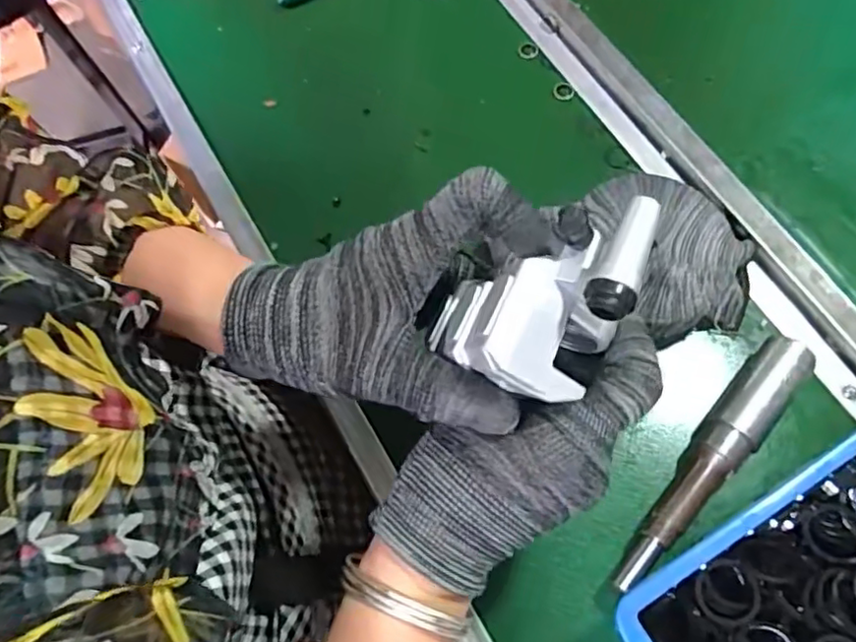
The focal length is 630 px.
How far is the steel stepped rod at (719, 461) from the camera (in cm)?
35.1
